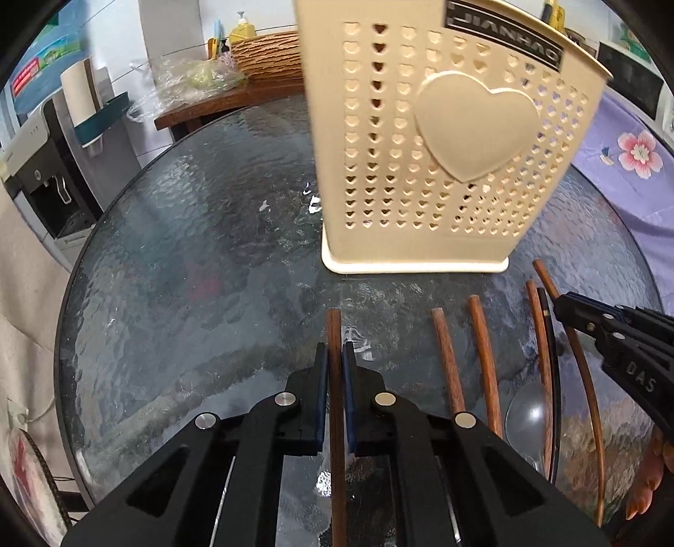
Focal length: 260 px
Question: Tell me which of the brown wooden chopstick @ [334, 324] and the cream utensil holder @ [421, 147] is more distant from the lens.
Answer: the brown wooden chopstick

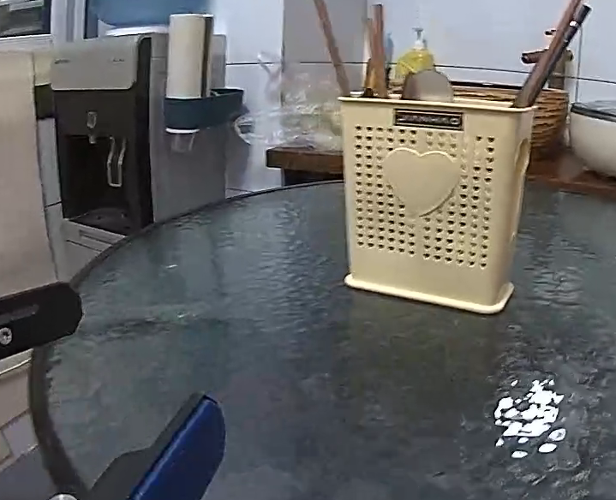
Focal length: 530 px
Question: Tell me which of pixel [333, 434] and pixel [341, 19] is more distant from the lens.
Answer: pixel [341, 19]

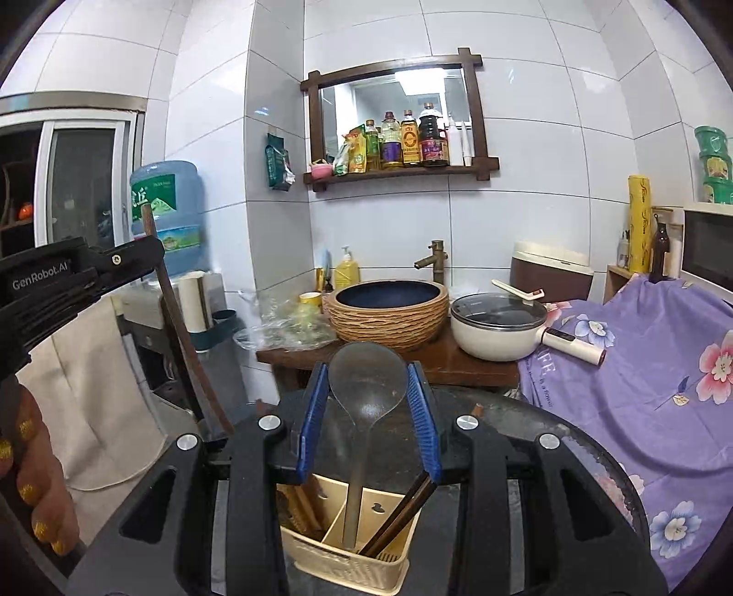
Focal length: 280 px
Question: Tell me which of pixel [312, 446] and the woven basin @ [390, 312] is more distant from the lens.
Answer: the woven basin @ [390, 312]

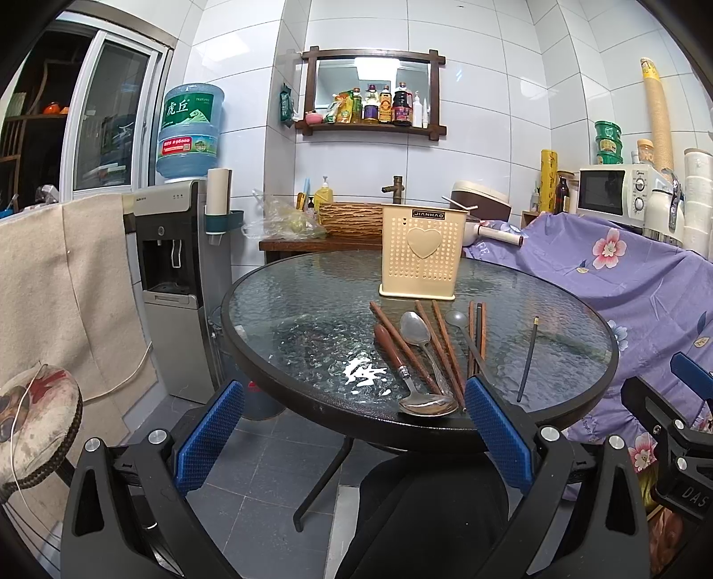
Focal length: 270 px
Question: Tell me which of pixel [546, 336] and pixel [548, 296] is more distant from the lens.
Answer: pixel [548, 296]

